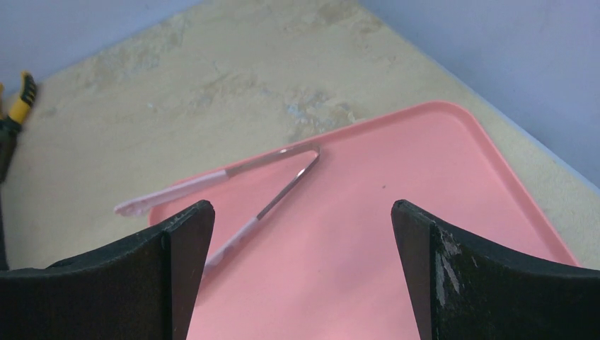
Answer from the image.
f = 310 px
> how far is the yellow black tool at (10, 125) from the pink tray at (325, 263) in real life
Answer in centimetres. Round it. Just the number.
39
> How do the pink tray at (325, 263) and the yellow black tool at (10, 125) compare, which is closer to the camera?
pink tray
